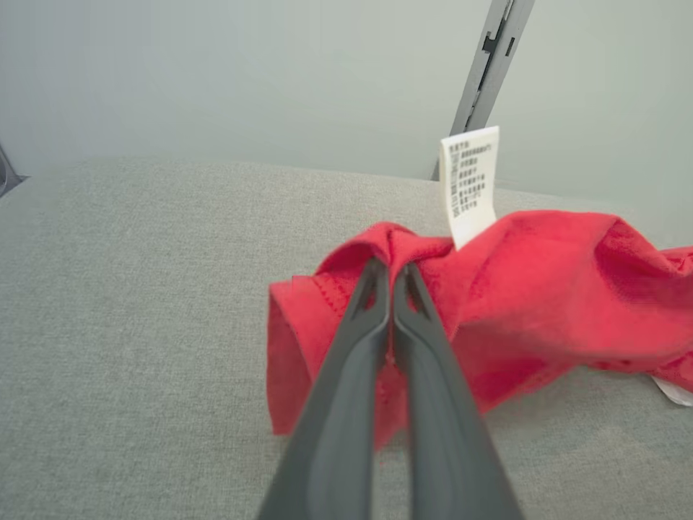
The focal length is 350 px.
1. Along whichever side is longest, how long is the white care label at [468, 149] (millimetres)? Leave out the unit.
32
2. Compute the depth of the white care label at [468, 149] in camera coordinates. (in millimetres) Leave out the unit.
97
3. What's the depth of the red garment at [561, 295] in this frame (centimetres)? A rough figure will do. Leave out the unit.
12
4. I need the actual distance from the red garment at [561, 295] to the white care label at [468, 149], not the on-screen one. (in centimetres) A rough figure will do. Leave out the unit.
6
